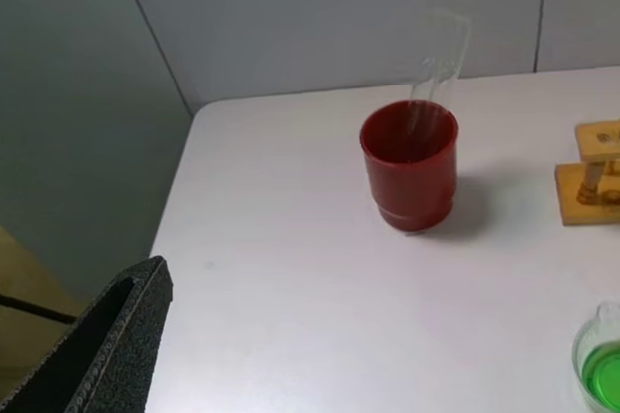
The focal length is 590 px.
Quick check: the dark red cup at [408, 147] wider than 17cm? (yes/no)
no
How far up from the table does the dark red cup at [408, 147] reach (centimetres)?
around 9.2cm
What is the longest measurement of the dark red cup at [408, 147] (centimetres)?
around 11.3cm
